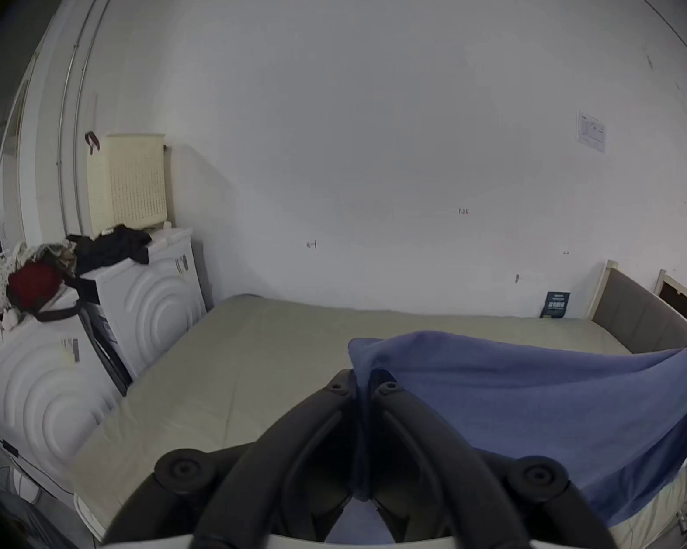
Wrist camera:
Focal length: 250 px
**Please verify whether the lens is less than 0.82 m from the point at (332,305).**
No.

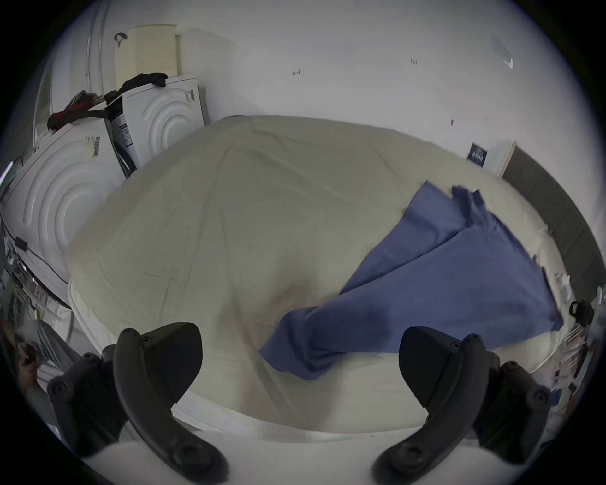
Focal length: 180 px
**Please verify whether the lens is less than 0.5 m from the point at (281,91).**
No.

